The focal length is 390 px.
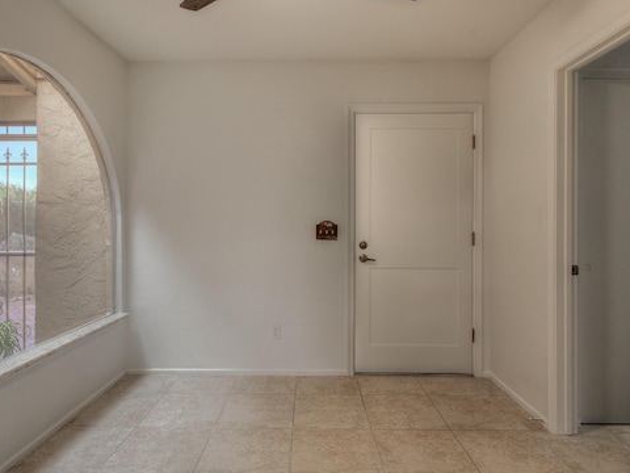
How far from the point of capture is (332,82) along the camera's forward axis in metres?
2.91

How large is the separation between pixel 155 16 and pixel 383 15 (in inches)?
53.4

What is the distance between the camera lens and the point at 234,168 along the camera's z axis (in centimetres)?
293

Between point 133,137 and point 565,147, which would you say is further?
point 133,137

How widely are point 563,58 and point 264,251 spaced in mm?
2195

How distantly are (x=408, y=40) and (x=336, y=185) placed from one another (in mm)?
1096

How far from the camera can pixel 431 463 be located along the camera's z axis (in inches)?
76.1

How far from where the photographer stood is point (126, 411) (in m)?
2.38

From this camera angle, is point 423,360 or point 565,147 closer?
point 565,147

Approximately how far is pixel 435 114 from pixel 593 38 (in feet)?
3.72

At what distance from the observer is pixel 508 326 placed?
2704 mm

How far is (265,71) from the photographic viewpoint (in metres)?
2.90

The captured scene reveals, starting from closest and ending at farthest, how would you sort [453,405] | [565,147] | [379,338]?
[565,147] < [453,405] < [379,338]

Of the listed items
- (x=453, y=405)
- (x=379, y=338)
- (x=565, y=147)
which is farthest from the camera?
(x=379, y=338)

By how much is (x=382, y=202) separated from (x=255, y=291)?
3.85ft

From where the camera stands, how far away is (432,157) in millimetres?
2941

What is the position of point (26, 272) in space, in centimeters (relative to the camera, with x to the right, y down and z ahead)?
(-182, 23, 242)

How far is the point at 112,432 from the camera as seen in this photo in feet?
7.02

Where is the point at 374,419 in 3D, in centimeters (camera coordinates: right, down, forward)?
(35, 108, 234)

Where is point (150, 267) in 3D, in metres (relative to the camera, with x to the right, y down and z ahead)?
(-1.26, 0.23, 2.94)

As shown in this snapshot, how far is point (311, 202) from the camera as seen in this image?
9.65ft

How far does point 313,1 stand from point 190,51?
3.53 ft

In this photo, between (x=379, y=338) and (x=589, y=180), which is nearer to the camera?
(x=589, y=180)
